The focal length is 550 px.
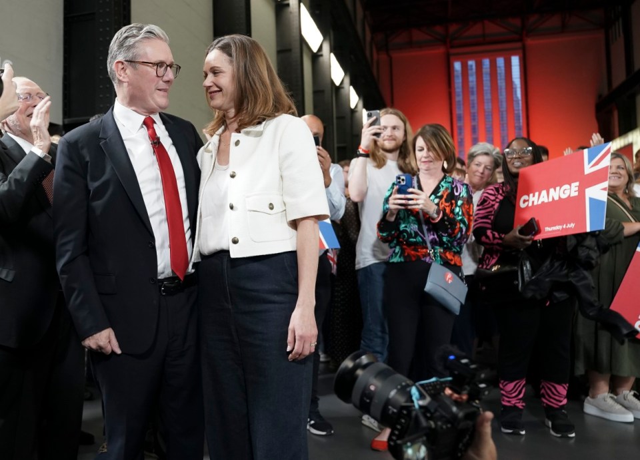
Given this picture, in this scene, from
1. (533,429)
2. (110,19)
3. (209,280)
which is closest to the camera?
(209,280)

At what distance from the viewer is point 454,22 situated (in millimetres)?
16109

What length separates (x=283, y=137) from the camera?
1.55 metres

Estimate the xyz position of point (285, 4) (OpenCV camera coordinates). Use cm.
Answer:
(-48, -309, 754)

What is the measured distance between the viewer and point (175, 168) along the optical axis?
169 cm

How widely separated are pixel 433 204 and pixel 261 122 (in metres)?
1.14

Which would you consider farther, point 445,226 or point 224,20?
point 224,20

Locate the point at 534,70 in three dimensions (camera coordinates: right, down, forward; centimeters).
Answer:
(630, -468, 1612)

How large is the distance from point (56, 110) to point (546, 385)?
3429 mm

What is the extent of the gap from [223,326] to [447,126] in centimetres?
1579

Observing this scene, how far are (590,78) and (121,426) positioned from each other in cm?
1720

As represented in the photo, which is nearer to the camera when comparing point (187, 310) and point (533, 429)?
point (187, 310)

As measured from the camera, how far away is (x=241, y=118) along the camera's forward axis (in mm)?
1583

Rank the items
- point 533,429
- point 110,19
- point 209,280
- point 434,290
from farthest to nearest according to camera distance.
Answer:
point 110,19 → point 533,429 → point 434,290 → point 209,280

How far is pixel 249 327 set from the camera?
4.85 ft

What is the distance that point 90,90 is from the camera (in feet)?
11.9

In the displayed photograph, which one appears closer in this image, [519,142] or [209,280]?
[209,280]

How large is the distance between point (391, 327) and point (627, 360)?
160 cm

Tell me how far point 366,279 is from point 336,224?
1.08 m

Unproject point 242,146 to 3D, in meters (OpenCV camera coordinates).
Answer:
(-0.22, -0.24, 1.56)

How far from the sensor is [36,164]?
6.08ft

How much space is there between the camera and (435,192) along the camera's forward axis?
261 cm

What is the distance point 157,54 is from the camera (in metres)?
1.66
